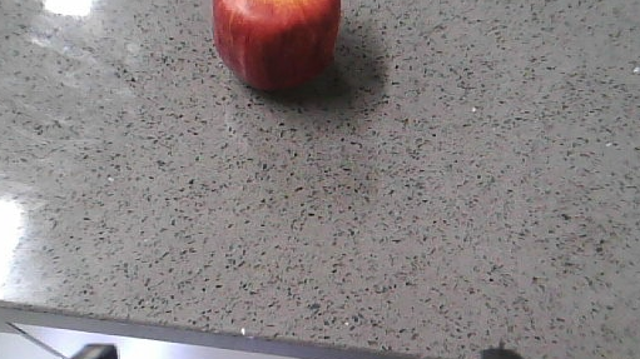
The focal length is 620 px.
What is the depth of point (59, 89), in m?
0.338
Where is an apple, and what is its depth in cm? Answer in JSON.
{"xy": [274, 3], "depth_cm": 29.0}
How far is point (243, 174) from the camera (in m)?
0.324
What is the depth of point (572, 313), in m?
0.308
